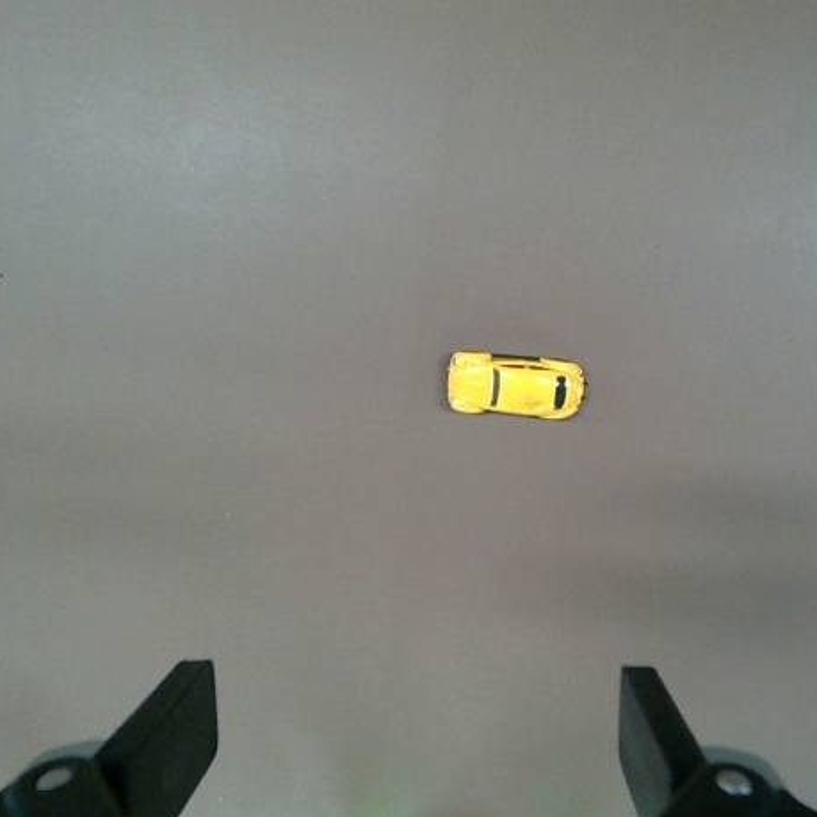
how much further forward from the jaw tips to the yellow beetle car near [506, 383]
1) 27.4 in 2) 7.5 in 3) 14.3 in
3
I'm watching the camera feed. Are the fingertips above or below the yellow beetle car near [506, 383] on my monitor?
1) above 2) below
2
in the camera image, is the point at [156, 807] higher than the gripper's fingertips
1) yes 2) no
2
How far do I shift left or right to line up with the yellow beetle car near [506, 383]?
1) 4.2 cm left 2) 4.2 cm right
2
